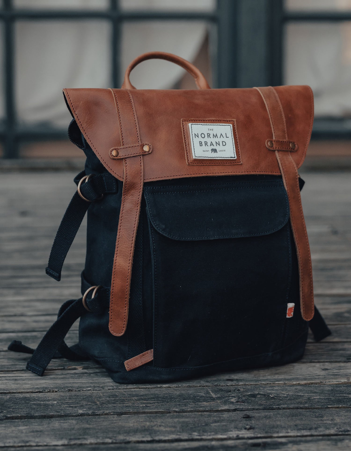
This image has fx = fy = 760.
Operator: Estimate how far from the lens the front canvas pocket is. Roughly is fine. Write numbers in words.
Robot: Ninety-nine centimetres
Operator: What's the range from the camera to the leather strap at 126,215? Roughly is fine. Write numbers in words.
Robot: Ninety-nine centimetres
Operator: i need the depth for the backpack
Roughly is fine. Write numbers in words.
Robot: Ninety-eight centimetres
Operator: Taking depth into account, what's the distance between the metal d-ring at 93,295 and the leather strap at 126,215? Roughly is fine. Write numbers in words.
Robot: Twelve centimetres
